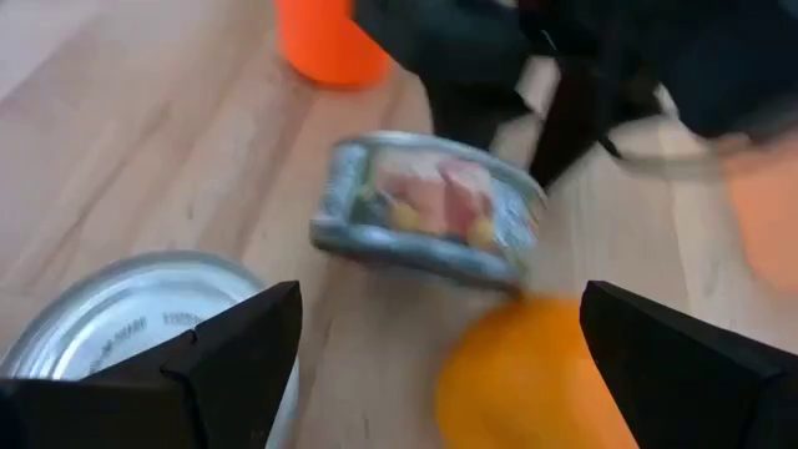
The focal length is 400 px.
Q: If a bug swapped left and right in a detector, which object would it wrongly call the left one, the orange located at column 521, row 394 or the can located at column 145, row 299?
A: the orange
Q: If a cloth were dragged sideways across the view toward the left, which would be the final one it met, the orange located at column 521, row 394 or the can located at column 145, row 299?
A: the can
